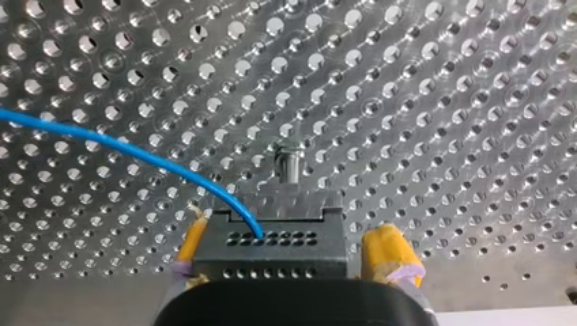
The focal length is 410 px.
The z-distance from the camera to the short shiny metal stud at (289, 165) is 24.2 centimetres.
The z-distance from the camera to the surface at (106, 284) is 32.3 centimetres.
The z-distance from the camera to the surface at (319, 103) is 23.3 centimetres.
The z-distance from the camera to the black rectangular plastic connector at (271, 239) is 11.5 centimetres.
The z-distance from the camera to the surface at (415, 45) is 21.4 centimetres.
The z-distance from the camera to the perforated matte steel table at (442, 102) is 23.2 centimetres.
